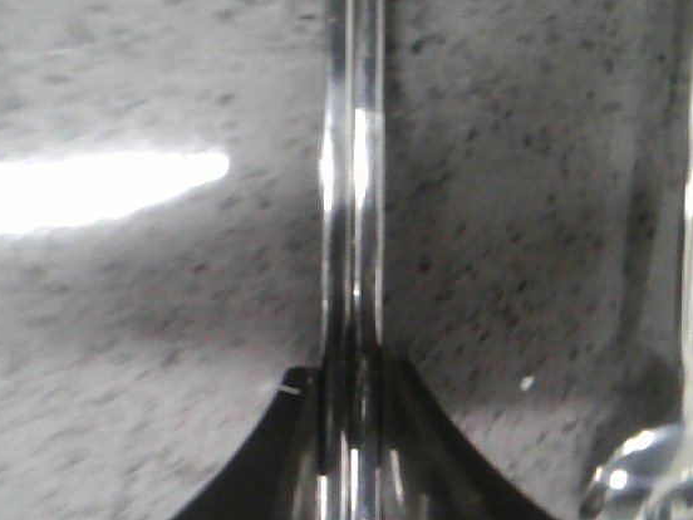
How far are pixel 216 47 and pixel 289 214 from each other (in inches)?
1.26

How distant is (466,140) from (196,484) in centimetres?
9.3

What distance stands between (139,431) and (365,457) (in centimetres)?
4.8

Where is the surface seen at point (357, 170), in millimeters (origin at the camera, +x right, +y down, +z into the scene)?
(2, -17, 114)

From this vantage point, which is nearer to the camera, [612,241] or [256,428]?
[256,428]

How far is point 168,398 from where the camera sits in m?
0.13

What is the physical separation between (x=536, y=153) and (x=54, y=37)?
8.6cm

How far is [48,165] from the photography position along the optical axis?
0.11 m

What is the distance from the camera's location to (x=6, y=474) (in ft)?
0.43

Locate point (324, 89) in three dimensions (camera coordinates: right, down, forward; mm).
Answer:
(-4, -30, 108)

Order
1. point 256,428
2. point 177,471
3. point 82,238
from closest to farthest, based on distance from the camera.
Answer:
point 256,428 → point 82,238 → point 177,471

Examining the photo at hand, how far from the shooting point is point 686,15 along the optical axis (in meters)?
0.11

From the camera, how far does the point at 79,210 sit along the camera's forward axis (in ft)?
0.37

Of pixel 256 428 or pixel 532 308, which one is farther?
pixel 532 308

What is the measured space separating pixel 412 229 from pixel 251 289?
34 millimetres

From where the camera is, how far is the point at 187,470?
0.14 metres

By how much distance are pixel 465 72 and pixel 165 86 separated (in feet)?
0.17

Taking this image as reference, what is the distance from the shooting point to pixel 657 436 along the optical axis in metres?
0.14

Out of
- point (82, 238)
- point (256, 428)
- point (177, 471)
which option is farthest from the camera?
point (177, 471)

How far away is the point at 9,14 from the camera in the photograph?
100 mm

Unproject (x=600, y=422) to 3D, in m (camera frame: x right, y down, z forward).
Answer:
(0.056, 0.036, 0.140)

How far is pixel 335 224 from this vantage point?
0.12 meters

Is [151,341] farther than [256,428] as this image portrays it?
Yes
